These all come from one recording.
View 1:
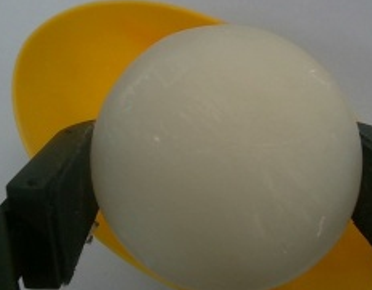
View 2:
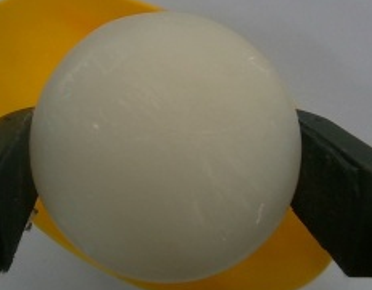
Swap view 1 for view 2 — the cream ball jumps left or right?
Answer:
left
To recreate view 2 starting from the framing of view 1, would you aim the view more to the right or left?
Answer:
right
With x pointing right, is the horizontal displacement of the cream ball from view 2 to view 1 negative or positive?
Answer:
positive
